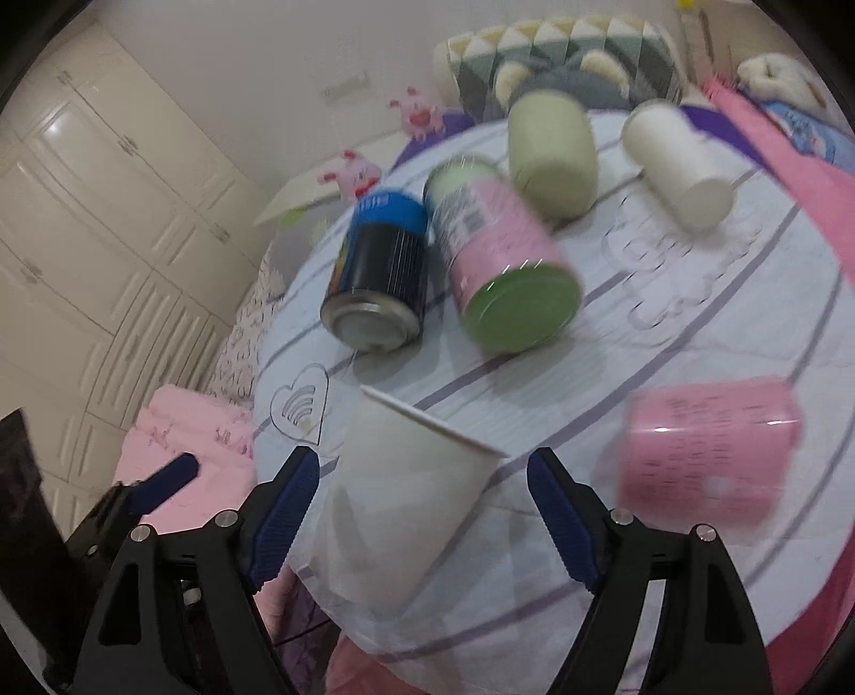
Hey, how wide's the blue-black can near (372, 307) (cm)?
~6.2 centimetres
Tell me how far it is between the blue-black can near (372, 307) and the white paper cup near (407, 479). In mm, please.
~104 millimetres
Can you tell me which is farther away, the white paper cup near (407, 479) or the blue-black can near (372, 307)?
the blue-black can
